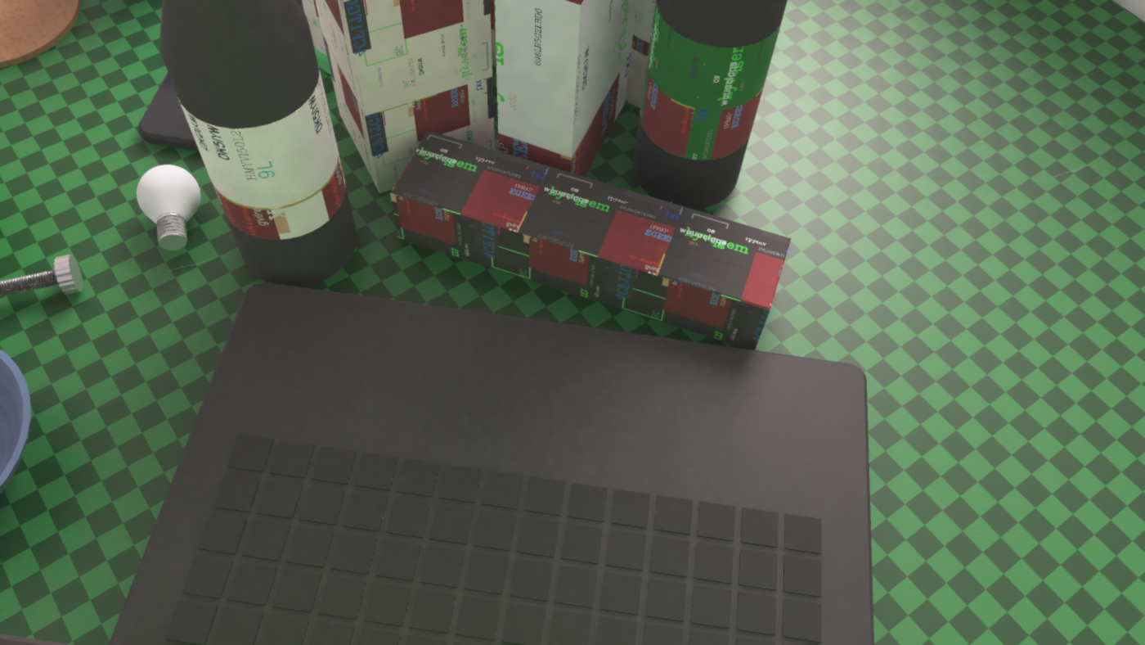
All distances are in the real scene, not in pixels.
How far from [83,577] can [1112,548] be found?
1.489ft

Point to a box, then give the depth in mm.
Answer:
[590, 238], 481 mm

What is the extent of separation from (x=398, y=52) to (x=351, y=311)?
12.6 cm

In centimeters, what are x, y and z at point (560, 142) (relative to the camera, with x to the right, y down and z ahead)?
(-0.6, -9.1, 50.0)

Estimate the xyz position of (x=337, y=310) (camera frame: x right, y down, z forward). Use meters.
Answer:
(-0.115, -0.006, 0.484)

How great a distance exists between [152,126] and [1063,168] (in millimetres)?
519

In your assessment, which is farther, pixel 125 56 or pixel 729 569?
pixel 125 56

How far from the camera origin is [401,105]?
0.50 m

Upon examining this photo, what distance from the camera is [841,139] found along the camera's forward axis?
577mm

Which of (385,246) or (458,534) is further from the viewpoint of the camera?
(385,246)

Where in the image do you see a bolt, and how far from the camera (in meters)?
(59, 276), 0.482 meters

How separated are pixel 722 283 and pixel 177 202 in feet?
0.91

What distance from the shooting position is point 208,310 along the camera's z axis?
49.5cm

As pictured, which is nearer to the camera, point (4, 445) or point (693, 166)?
point (4, 445)

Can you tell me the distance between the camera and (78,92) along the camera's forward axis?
57.1cm

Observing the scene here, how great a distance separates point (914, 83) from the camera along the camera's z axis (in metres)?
0.60

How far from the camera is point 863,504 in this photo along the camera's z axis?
441mm

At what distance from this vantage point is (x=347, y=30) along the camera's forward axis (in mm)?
449

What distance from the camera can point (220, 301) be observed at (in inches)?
19.61
